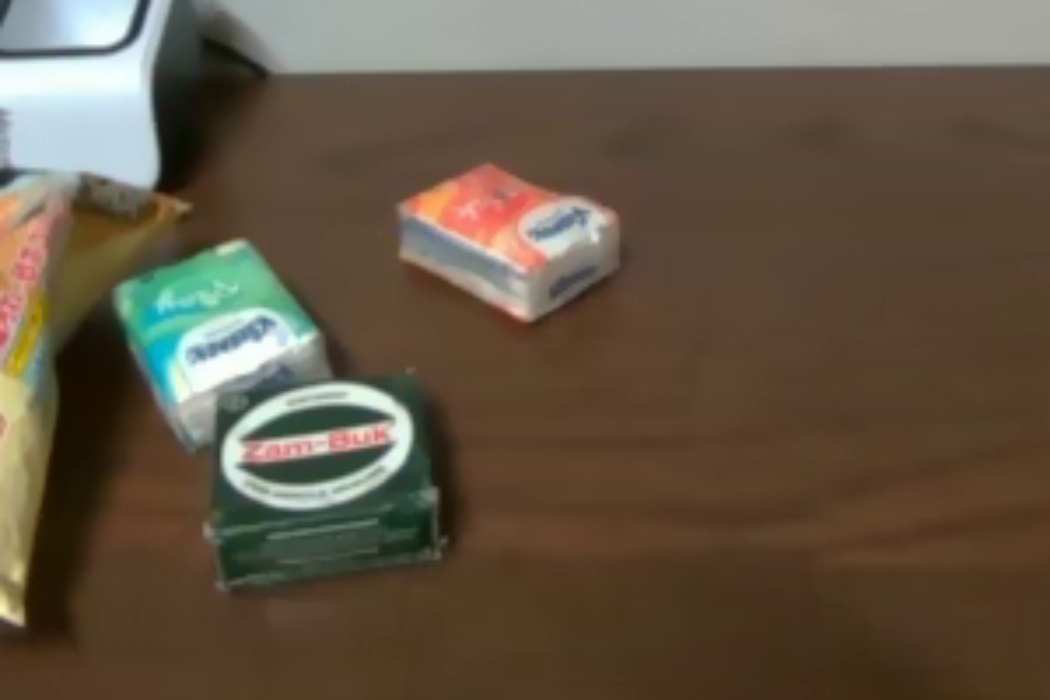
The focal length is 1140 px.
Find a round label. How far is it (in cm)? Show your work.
Position in the image: (316, 446)
Opposite edges: (221, 466), (410, 428)
Size in pixels = √((410 − 221)² + (466 − 428)²) = 193 px
Real size ≈ 5.4 cm
Depth = focal length × real size / size in pixels = 1140 × 5.4 / 193 = 31.9 cm
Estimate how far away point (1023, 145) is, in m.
0.519
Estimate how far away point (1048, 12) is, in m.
0.579
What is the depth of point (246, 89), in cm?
60.8
